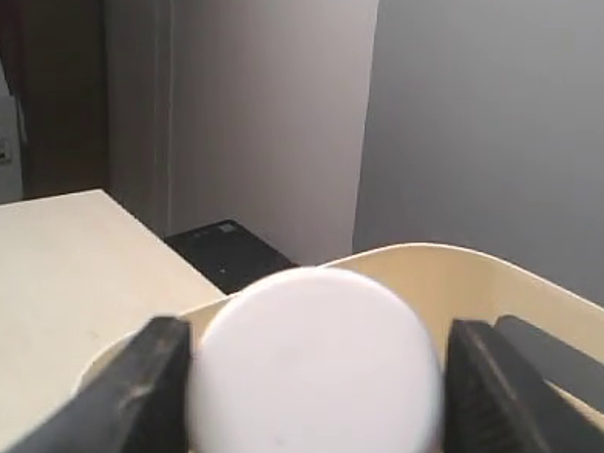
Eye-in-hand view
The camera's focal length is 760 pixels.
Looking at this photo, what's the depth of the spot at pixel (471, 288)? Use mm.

424 mm

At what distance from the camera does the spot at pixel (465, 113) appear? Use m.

0.848 m

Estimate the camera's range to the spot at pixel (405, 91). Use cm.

92.0 cm

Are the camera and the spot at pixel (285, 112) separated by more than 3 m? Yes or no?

no

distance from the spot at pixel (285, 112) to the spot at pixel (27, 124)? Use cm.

70.8 cm

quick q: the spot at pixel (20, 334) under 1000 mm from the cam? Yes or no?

yes

